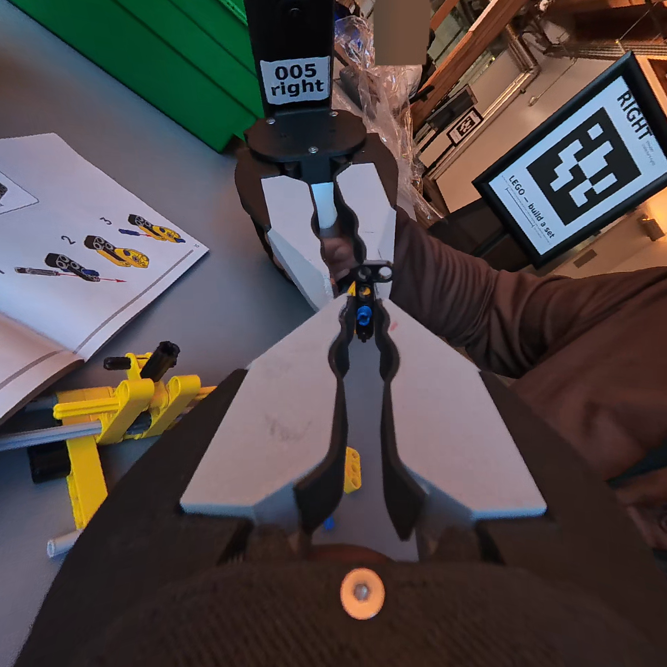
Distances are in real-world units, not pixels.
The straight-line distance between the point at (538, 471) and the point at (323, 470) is 0.041m.
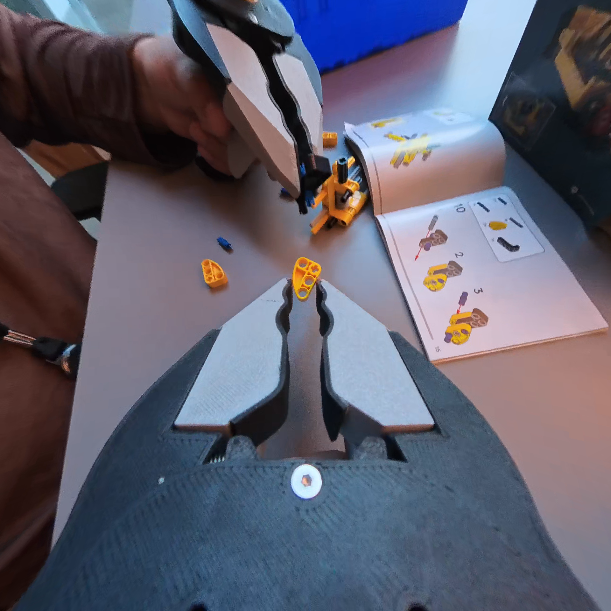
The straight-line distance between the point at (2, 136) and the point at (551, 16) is 0.431m.
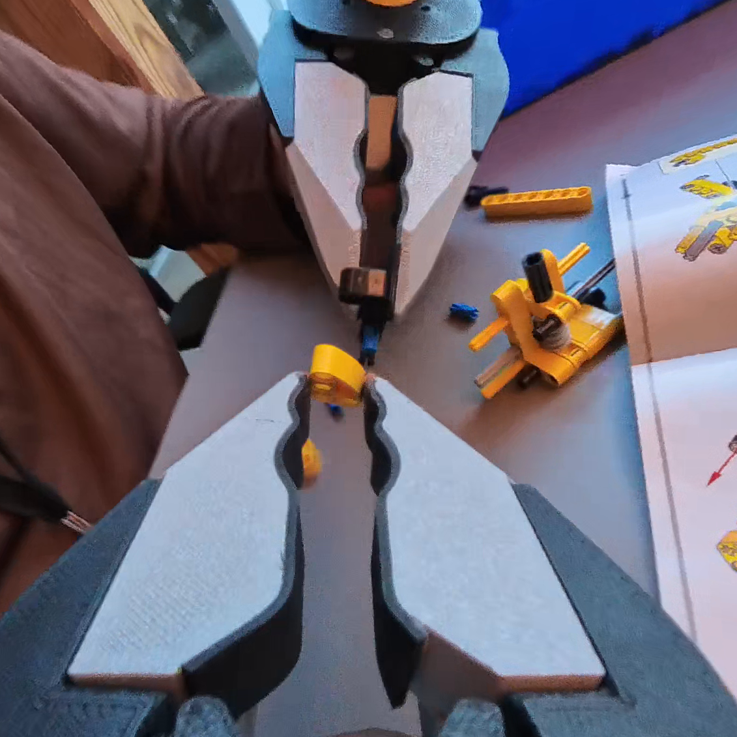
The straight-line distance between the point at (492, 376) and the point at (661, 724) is 0.154m.
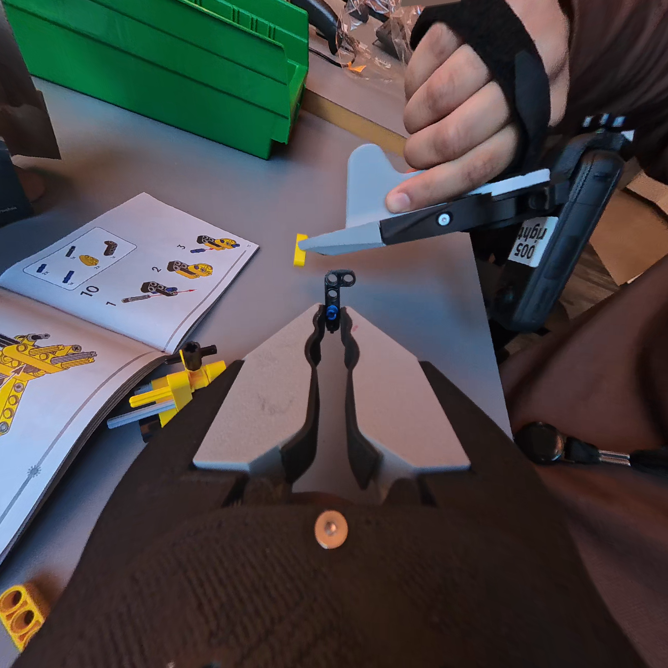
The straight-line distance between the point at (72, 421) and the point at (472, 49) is 0.243m.
